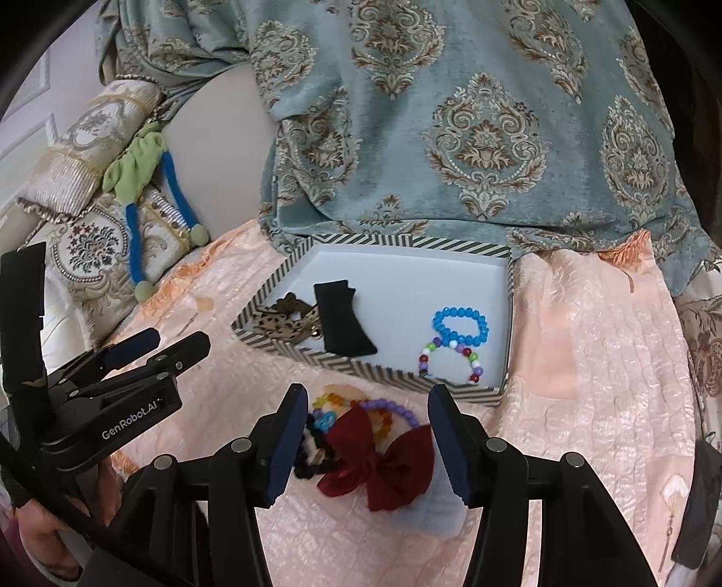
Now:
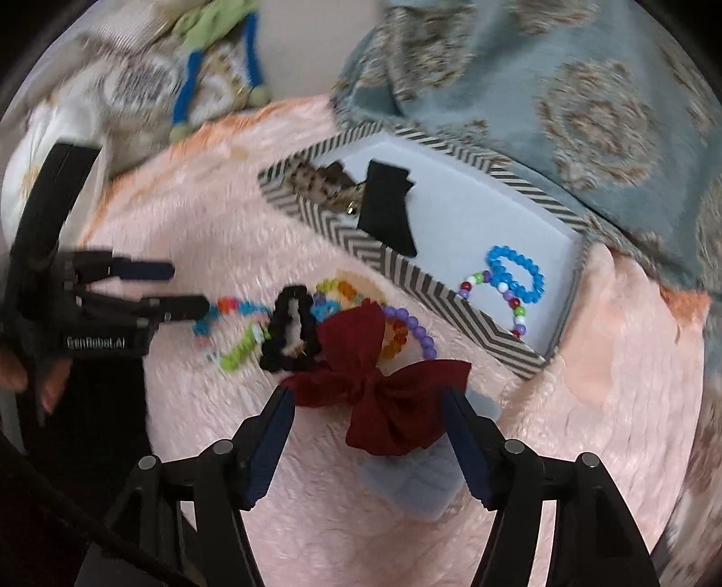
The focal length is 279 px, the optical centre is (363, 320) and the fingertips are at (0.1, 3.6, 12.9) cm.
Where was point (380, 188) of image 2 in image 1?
[330, 306]
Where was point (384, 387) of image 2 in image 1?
[384, 463]
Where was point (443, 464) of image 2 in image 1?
[445, 497]
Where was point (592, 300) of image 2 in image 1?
[532, 315]
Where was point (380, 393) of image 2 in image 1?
[382, 468]
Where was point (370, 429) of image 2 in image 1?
[383, 494]
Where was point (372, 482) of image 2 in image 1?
[403, 525]
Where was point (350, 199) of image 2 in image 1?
[311, 324]
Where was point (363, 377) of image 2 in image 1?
[367, 460]
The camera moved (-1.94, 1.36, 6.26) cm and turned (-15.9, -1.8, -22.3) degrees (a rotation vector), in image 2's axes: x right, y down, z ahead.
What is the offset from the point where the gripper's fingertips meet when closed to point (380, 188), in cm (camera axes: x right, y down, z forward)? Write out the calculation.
In image 1: (330, 306)
Lens distortion: too large to triangulate
Depth ≈ 23.9 cm
Right of the camera ≈ 1.6 cm
Down from the camera ≈ -12.4 cm
From the fingertips = (right, down, depth) - fingertips = (1.6, -12.4, 23.9) - (0.1, 3.6, 12.9) = (1.5, -16.0, 11.0) cm
Would closing now pinch that exact spot? no
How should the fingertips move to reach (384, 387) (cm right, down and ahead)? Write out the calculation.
In image 1: (384, 463)
Lens distortion: too large to triangulate
Depth ≈ 13.3 cm
Right of the camera = (x - centre x) * depth / focal length = (384 - 363) * 13.3 / 279 = 1.0 cm
Down from the camera = (y - centre y) * depth / focal length = (387 - 320) * 13.3 / 279 = 3.2 cm
From the fingertips = (right, down, depth) - fingertips = (1.0, 3.2, 13.3) - (0.1, 3.6, 12.9) = (0.9, -0.4, 0.4) cm
Would closing now pinch that exact spot? yes
